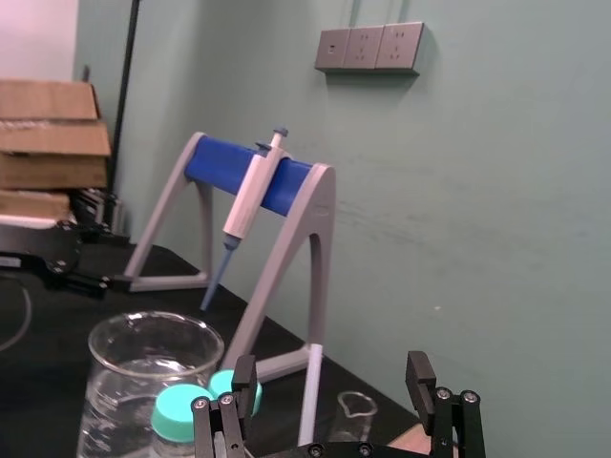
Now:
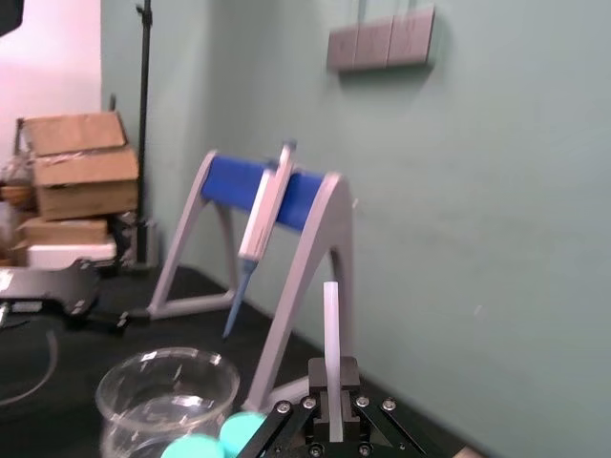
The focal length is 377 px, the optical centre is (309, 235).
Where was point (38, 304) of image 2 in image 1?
[17, 261]
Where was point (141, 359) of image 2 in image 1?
[129, 317]
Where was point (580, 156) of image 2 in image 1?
[540, 173]
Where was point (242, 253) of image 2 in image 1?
[226, 229]
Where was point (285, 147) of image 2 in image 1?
[276, 135]
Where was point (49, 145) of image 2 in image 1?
[13, 109]
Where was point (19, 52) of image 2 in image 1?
out of view
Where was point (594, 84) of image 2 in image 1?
[557, 110]
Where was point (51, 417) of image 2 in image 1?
[22, 375]
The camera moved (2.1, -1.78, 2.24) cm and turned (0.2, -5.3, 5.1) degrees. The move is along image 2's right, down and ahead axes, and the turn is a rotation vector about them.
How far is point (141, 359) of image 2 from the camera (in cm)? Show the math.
Same point in image 1: (129, 317)
Lens distortion: small
With the camera's turn undone = (129, 317) rotated by (-0.2, 5.3, -5.1) degrees = (178, 329)
Shift in x = 178 − 141 = 37 px
Pixels from centre = 178 − 309 = -131 px
Depth = (focal length × move right − pixels from centre × move ahead) ÷ shift = (377 × 2.1 − (-131) × 2.24) ÷ 37 = (791.7 − (-293.44)) ÷ 37 = 1085.14 ÷ 37 = 29.3 cm
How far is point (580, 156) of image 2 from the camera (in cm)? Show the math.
Same point in image 1: (540, 173)
Lens distortion: small
With the camera's turn undone = (540, 173) rotated by (-0.2, 5.3, -5.1) degrees = (584, 147)
Shift in y = 147 − 156 = -9 px, too small to triangulate
Depth by eye ≈ 54.2 cm
